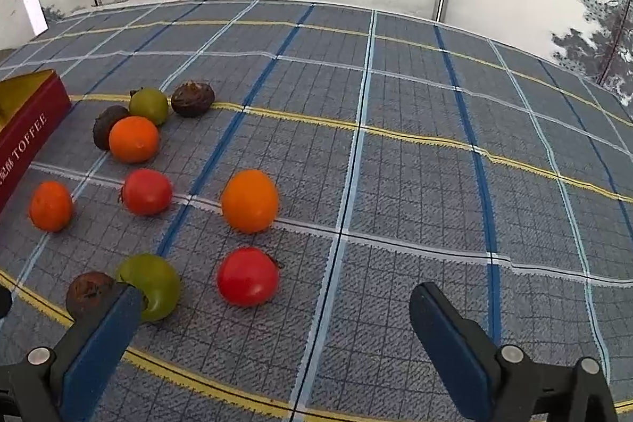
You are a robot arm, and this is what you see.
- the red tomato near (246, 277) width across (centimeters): 3.2
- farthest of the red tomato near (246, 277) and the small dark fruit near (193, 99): small dark fruit
